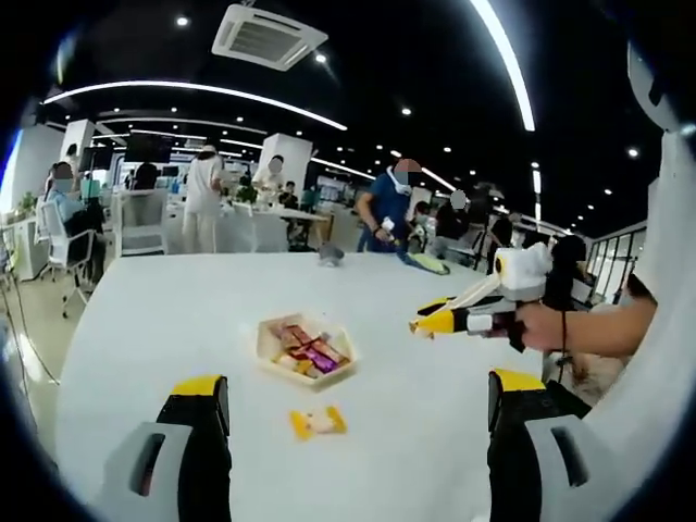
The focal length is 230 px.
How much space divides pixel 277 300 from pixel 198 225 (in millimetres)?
1786

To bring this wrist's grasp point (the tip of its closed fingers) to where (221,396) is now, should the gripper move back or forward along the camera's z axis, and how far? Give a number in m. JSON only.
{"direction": "back", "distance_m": 0.044}

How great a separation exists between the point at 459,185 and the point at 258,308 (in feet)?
20.21

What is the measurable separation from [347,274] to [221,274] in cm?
52.6

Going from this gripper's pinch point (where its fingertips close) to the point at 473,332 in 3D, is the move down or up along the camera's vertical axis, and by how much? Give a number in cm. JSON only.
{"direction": "down", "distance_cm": 3.1}

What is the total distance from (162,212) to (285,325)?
1.67 meters

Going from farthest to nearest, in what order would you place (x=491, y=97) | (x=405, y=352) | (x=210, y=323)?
(x=491, y=97) > (x=405, y=352) > (x=210, y=323)

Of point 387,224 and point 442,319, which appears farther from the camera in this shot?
point 387,224

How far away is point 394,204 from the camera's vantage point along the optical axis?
1.68m

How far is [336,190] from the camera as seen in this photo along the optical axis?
5.55 m

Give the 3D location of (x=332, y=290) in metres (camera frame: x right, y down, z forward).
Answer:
(-0.075, 0.075, 0.796)

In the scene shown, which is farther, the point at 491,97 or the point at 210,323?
the point at 491,97

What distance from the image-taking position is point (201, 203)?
1.74m

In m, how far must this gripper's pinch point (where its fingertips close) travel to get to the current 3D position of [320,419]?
0.24

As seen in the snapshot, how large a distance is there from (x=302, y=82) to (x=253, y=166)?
3341mm

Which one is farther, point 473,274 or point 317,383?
point 473,274

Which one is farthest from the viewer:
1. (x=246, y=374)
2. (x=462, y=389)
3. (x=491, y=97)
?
(x=491, y=97)

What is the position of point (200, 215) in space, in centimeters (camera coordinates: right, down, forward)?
(-143.5, -50.1, 177.8)

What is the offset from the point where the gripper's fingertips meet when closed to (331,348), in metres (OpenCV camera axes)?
(-0.042, 0.106, 0.312)

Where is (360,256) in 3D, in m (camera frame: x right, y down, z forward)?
(0.041, -0.081, 1.411)

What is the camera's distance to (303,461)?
216 mm

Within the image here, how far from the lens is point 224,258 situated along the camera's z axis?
861mm

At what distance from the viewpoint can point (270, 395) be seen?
1.038 ft

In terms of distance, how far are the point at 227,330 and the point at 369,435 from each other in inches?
14.23

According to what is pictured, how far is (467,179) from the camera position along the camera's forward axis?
16.986ft

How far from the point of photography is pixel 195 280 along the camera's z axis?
612mm

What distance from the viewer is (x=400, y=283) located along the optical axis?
1050mm
